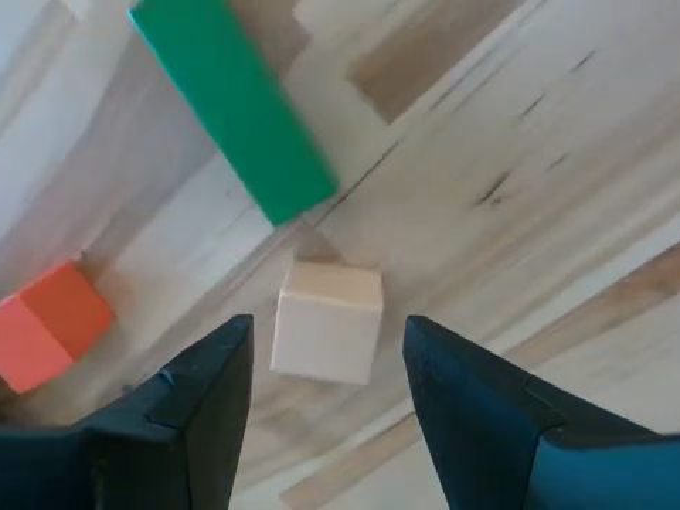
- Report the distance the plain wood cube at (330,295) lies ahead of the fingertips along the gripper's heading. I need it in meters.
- Approx. 0.031 meters.
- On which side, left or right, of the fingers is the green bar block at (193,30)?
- Looks like left.
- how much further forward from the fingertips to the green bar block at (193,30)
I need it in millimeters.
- 41 millimeters.
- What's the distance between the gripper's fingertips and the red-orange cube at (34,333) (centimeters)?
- roughly 10.3 centimeters
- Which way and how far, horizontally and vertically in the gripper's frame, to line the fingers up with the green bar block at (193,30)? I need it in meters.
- Go 0.038 meters left and 0.072 meters up.
